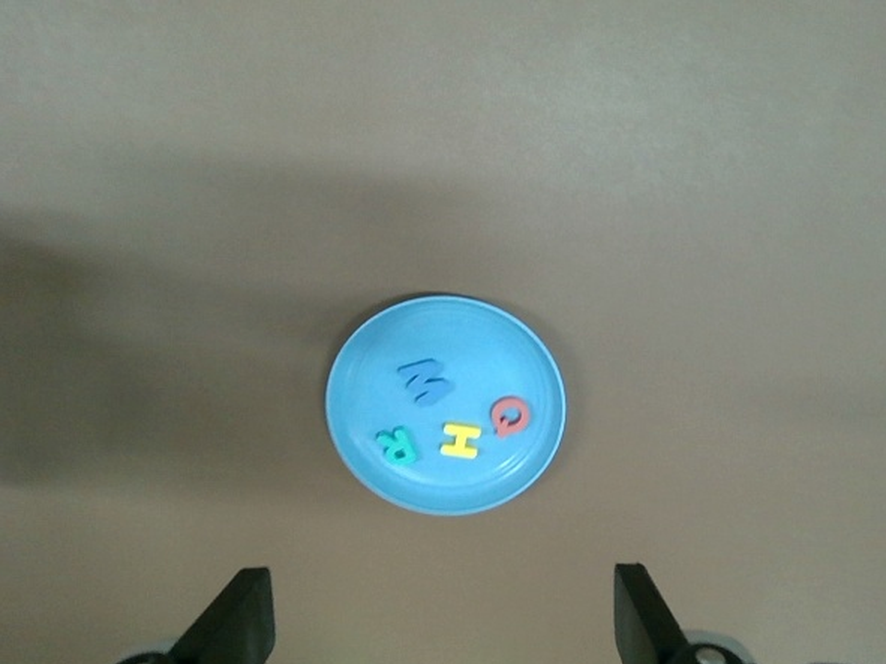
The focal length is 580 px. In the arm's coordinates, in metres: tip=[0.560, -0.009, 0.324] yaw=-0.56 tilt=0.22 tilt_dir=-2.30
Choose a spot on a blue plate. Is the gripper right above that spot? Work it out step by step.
Blue plate: at (447, 397)
Going straight down, the gripper lands at: (479, 308)
Gap right in the image ≈ -0.028 m
Gap up in the image ≈ -0.080 m
Image right, in the arm's axes = (cos(yaw), sin(yaw)) = (cos(-0.56), sin(-0.56)) = (0.847, -0.531)
Image up, in the arm's axes = (-sin(yaw), cos(yaw)) = (0.531, 0.847)
Move = gap right × image right + gap up × image up = -0.028 × (0.847, -0.531) + (-0.080) × (0.531, 0.847) = (-0.066, -0.053) m
New position = tip + move = (0.560, -0.009) + (-0.066, -0.053) = (0.494, -0.062) m
Length of the move = √((-0.066)² + (-0.053)²) = 0.085 m
Lined up (within 0.02 m)? 0.085 ≥ 0.02, so no
